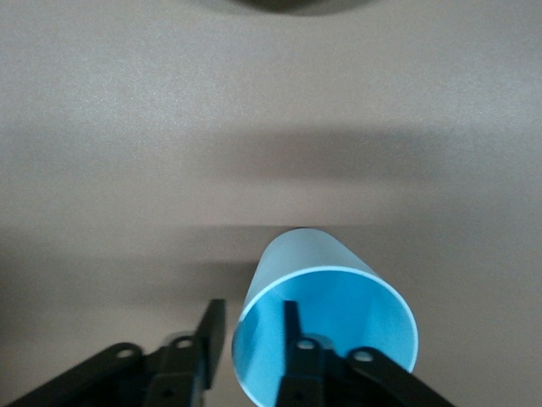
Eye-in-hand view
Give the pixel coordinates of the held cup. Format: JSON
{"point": [327, 318]}

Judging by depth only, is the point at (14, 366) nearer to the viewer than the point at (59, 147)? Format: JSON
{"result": false}

